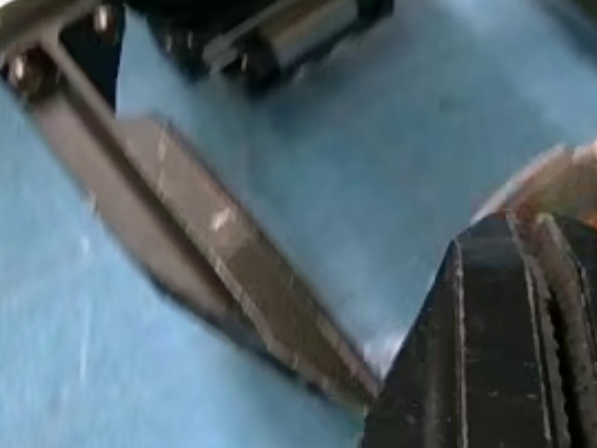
How far away does point (72, 273) sit from the point where this was shot (centimeters)? Format: JSON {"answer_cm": 20.1}
How far away does point (553, 284) sit from the point where this was shot (centimeters)? Format: JSON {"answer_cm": 7.7}
How far away does point (278, 65) sit from the point where this was shot (centimeters)? Format: JSON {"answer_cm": 15.7}
How far away does point (136, 355) sit from the point where this was shot (centimeters)? Format: JSON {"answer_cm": 18.2}
How far away does point (425, 351) sit from the point where this was shot (centimeters)? Format: JSON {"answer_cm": 7.3}
How far away does point (595, 338) sit from the point where this was shot (centimeters)? Format: JSON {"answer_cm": 6.8}
Can you tell how far point (438, 38) is from the camera (centimeters)? Format: JSON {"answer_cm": 20.3}
Find the real distance, not the image one, between point (438, 38) and point (425, 351). Give it in centimeters. Format: JSON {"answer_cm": 14.3}
